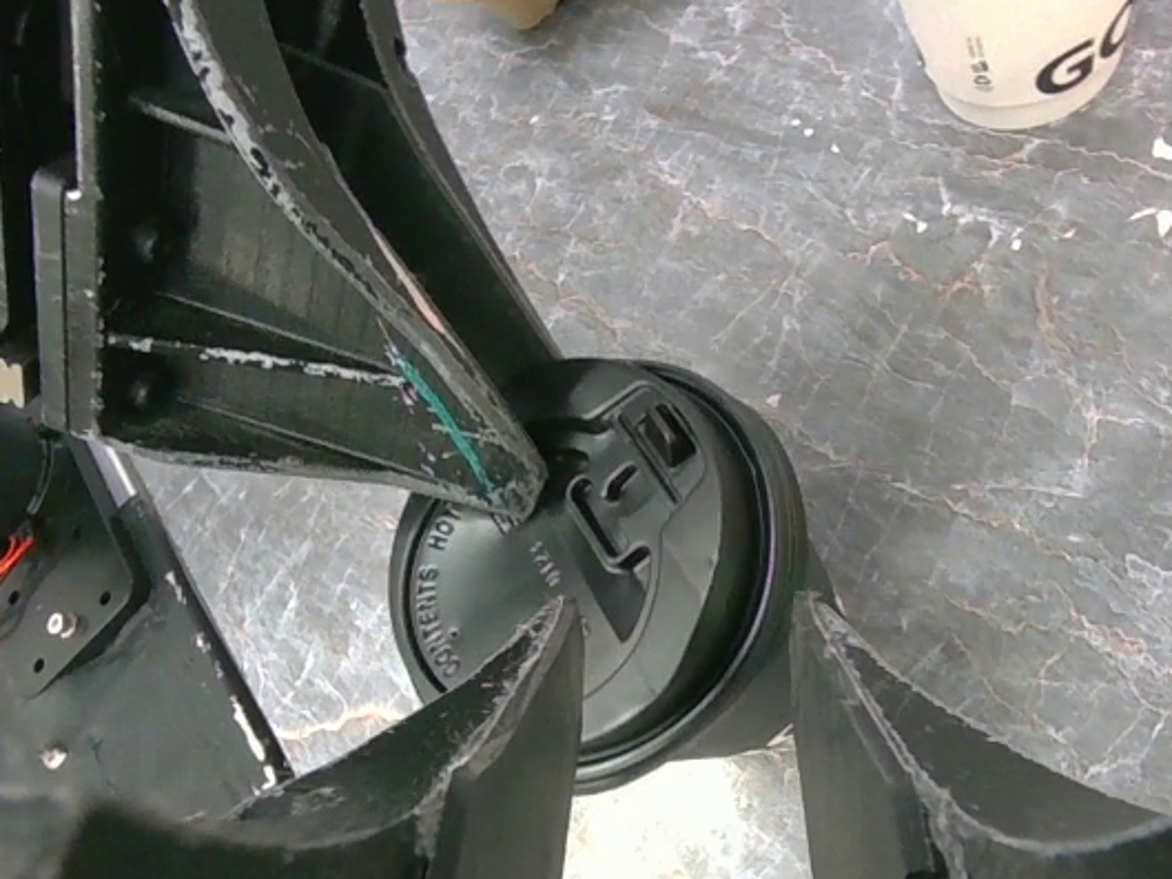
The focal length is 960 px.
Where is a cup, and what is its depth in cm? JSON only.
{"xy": [1015, 36], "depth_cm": 26.8}
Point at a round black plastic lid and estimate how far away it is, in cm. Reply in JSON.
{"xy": [639, 543], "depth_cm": 18.0}
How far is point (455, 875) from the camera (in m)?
0.068
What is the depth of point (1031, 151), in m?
0.307
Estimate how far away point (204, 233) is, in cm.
15.9
